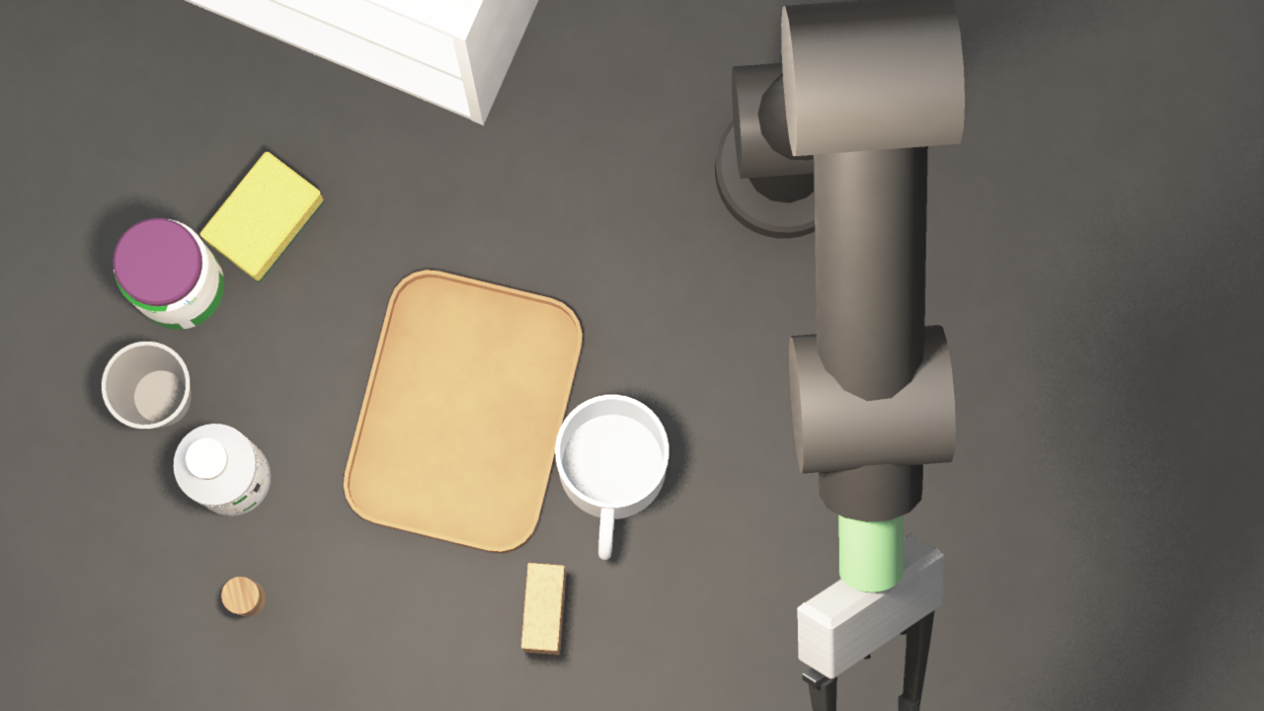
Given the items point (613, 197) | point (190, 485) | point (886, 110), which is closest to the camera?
point (886, 110)

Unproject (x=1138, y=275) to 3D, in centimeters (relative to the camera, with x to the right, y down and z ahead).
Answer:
(41.0, -6.5, 228.7)

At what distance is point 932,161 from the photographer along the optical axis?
2.300 metres

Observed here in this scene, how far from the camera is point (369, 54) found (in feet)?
7.545

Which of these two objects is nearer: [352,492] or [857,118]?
[857,118]

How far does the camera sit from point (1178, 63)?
2.312m

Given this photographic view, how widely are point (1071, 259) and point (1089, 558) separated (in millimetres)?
243

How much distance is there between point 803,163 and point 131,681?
0.677 m

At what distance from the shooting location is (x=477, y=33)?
2.073 meters

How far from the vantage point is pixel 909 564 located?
1.815 m

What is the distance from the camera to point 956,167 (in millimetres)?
2299

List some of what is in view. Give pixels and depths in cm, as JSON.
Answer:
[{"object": "jar", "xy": [168, 274], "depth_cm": 216.5}, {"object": "bottle", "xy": [221, 469], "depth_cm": 211.9}]

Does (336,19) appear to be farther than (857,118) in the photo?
Yes

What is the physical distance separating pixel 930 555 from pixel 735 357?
0.483m

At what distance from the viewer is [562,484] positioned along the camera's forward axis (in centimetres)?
224.9

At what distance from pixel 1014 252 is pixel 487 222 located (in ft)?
1.405

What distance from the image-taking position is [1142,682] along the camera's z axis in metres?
2.241

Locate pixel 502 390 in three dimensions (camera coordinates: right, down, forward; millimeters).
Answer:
(-104, 28, 2269)
